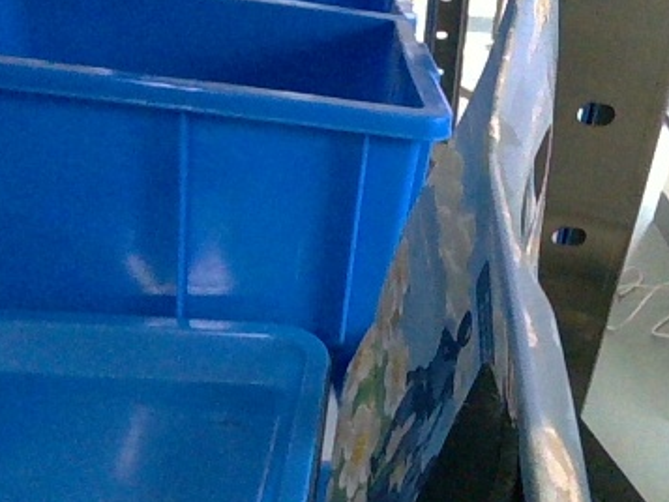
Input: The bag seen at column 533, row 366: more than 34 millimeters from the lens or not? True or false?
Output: true
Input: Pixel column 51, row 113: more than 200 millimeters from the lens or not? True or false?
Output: true
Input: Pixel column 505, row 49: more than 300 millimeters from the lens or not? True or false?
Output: false
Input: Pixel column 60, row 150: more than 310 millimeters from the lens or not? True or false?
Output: true
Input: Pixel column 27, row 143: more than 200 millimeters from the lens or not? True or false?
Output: true
